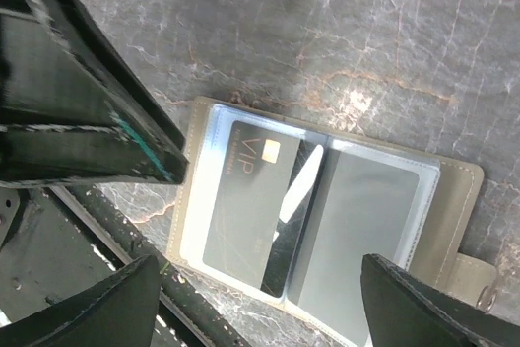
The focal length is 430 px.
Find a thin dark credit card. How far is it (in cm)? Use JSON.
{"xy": [252, 238], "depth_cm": 23.6}
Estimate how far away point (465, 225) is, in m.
0.198
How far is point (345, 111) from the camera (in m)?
0.217
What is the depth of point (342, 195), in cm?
21.3
